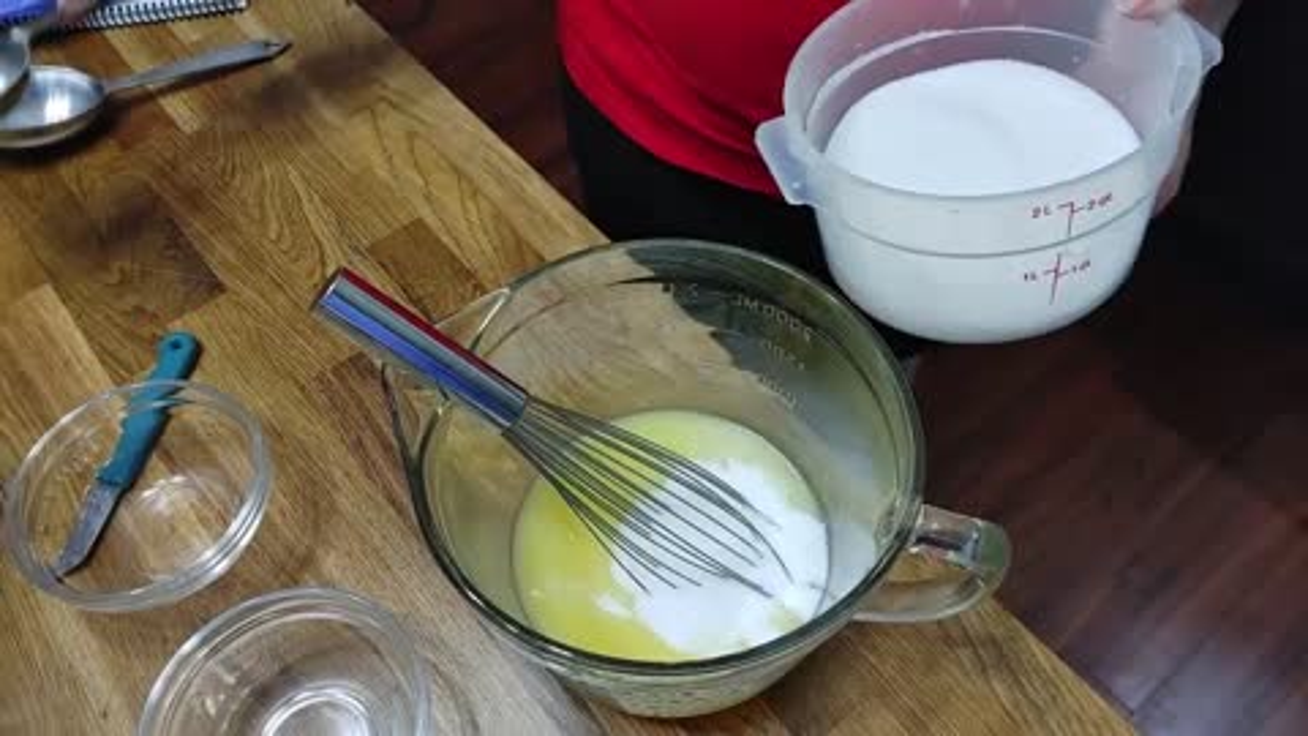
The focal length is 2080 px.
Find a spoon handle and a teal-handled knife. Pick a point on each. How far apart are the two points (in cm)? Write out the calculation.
Spoon handle: at (200, 64), depth: about 141.6 cm
Teal-handled knife: at (129, 451), depth: about 120.1 cm
Offset across the image: about 25.5 cm
Depth offset = 141.6 - 120.1 = 21.5 cm
Total distance = sqrt(offset across the image^2 + depth offset^2) = sqrt(25.5^2 + 21.5^2) = 33.4 cm
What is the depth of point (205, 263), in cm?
130.5
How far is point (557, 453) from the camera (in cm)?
109.1
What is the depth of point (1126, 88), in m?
1.125
